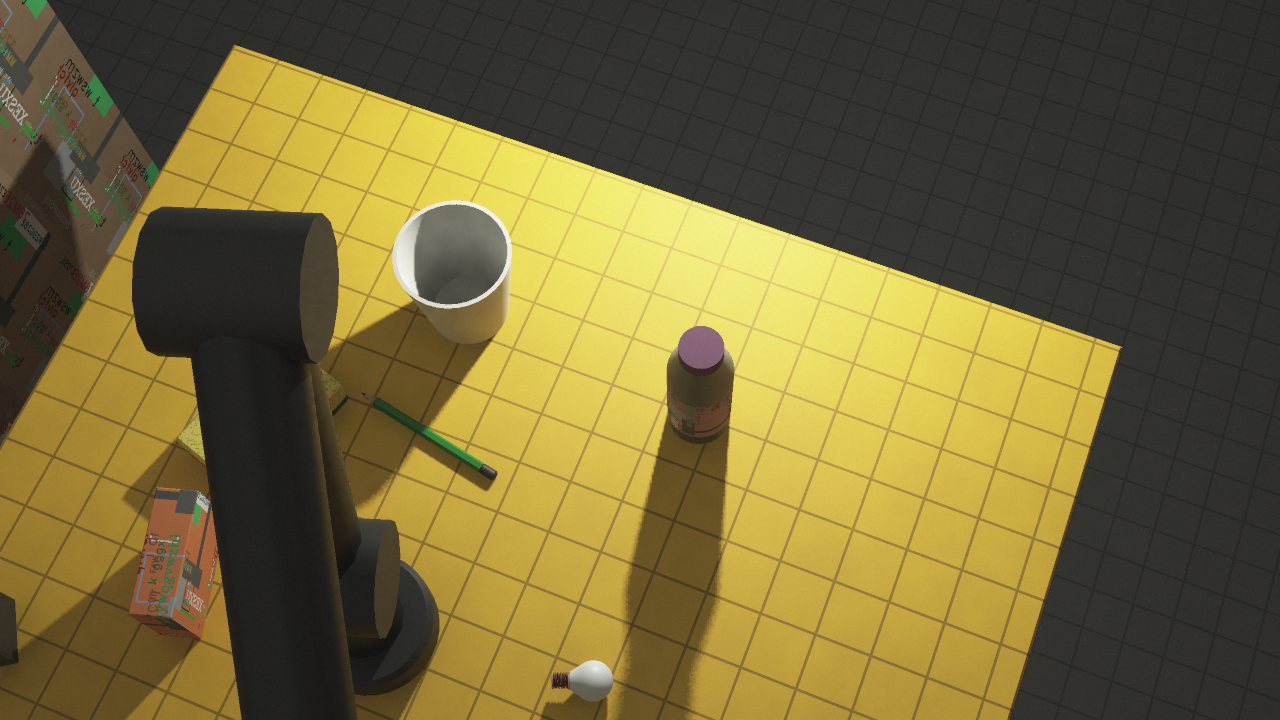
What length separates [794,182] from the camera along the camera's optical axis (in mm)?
1905

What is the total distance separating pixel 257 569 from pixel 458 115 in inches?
52.76

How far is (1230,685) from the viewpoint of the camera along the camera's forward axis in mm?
1655

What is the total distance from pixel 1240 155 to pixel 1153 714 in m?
0.730

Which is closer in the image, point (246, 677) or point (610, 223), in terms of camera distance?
point (246, 677)

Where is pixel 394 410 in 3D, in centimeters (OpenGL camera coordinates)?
(-17.7, -3.7, -107.7)

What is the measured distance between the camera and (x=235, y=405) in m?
0.677

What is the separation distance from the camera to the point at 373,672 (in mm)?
979

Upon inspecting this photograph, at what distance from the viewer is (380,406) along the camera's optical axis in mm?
1078

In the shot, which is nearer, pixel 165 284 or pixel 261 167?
pixel 165 284

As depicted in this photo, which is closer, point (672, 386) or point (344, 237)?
point (672, 386)

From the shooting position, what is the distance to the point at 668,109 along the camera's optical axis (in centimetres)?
195.0

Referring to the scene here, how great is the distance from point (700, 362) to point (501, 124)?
1063 millimetres

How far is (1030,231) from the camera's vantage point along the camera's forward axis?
187.0 centimetres

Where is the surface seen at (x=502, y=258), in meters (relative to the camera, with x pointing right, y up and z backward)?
(-0.098, 0.073, -1.064)

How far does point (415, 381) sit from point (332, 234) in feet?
1.262

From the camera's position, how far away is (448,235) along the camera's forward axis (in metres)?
1.072
